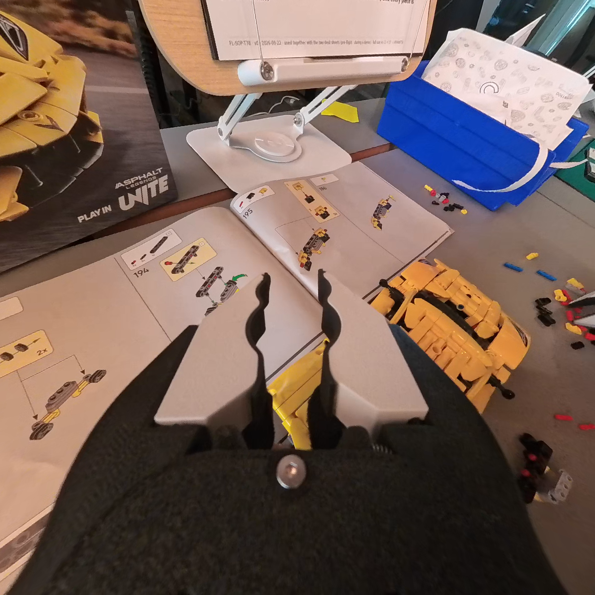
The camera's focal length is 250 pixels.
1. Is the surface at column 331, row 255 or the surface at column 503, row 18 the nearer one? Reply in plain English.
Of the surface at column 331, row 255 and the surface at column 503, row 18, the shallower in depth is the surface at column 331, row 255.
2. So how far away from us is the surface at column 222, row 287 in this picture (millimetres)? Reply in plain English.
In this image, the depth of the surface at column 222, row 287 is roughly 232 mm.
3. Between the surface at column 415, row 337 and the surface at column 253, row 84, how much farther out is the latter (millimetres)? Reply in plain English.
In this image, the surface at column 253, row 84 is behind the surface at column 415, row 337 by roughly 39 mm.
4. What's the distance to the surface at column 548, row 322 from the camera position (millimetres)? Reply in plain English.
From where the picture was taken, the surface at column 548, row 322 is about 296 mm away.
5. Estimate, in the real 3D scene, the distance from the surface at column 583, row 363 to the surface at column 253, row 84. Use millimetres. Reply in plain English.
Straight-line distance, the surface at column 583, row 363 to the surface at column 253, row 84: 448 mm.
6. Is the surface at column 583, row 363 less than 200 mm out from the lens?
no
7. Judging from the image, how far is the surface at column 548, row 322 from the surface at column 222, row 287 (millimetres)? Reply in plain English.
Taking depth into account, the surface at column 548, row 322 and the surface at column 222, row 287 are 375 mm apart.
